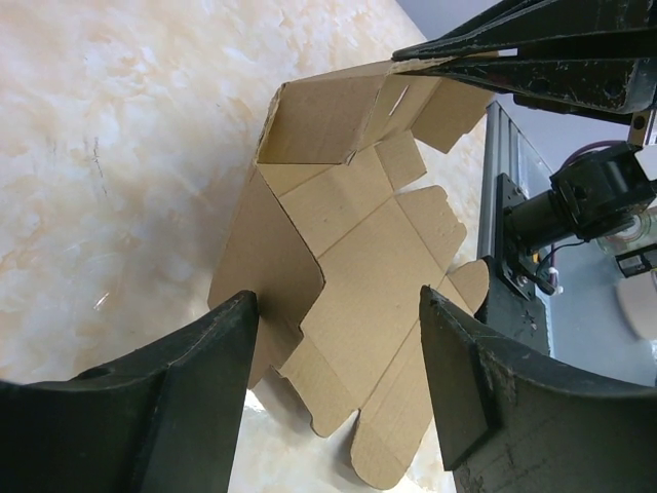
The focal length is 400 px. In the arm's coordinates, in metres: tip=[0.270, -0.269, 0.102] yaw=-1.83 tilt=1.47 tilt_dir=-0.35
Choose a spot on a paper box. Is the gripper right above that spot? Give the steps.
Paper box: at (336, 252)
Spot straight below the gripper: (231, 355)
Offset right in the image ~ 0.068 m
Offset up in the image ~ 0.088 m
Image right, in the arm's axes = (cos(yaw), sin(yaw)) = (cos(-1.83), sin(-1.83)) = (-0.256, -0.967)
Image up, in the arm's axes = (-sin(yaw), cos(yaw)) = (0.967, -0.256)
Move = offset right * image right + offset up * image up = 0.068 * (-0.256, -0.967) + 0.088 * (0.967, -0.256) = (0.068, -0.088) m
Target = tip + move = (0.270, -0.269) + (0.068, -0.088) = (0.338, -0.357) m
Distance to move = sqrt(0.068**2 + (-0.088)**2) = 0.111 m
Lined up (within 0.02 m)? 0.111 >= 0.02, so no
